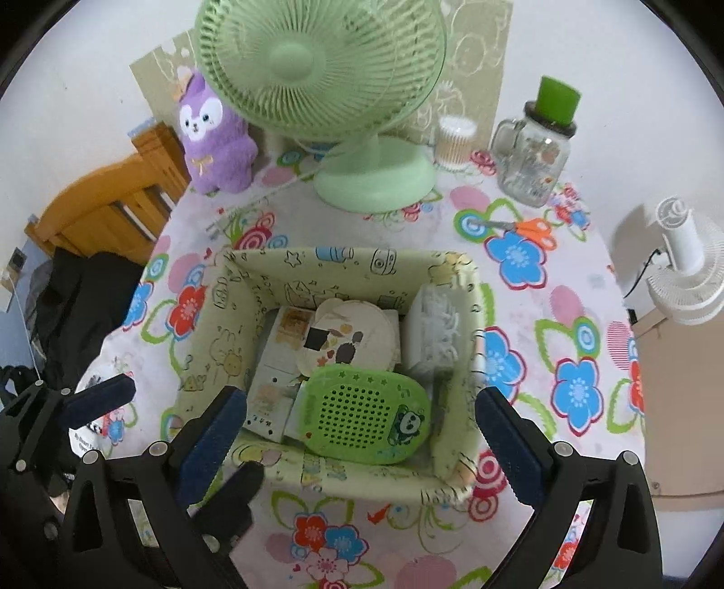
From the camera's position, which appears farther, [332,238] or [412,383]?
[332,238]

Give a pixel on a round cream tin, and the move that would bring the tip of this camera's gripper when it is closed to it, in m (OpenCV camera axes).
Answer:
(349, 337), offset (-0.009, -0.016, 0.081)

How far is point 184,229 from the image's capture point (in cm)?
37.0

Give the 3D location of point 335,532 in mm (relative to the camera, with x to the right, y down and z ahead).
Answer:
(-21, 197, 189)

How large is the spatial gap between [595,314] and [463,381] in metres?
0.24

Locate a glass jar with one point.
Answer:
[534, 153]

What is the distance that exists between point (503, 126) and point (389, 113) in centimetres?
19.5

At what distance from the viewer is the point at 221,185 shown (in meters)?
0.37

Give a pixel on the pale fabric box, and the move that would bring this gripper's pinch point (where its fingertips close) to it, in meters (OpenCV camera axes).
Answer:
(203, 335), offset (-0.116, -0.018, 0.051)

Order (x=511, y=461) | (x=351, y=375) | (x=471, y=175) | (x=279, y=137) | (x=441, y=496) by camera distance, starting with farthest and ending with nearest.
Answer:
(x=279, y=137), (x=471, y=175), (x=351, y=375), (x=441, y=496), (x=511, y=461)

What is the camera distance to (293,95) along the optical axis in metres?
0.17

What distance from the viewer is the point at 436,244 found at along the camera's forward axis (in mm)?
308

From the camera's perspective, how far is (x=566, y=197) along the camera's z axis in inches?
13.19

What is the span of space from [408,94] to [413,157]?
0.612 feet

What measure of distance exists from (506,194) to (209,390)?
0.43m

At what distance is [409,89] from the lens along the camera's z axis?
167 mm

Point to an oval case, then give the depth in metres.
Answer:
[366, 415], 0.181 metres

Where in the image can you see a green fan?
(326, 67)

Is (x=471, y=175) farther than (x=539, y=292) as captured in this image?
Yes

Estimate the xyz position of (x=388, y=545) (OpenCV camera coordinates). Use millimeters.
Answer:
(25, 208, 180)

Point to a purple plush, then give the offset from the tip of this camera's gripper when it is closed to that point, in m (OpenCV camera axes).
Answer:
(216, 136), offset (-0.206, -0.286, 0.174)

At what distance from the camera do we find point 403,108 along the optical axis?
19.3 cm

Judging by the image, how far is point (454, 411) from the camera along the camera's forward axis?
0.546ft
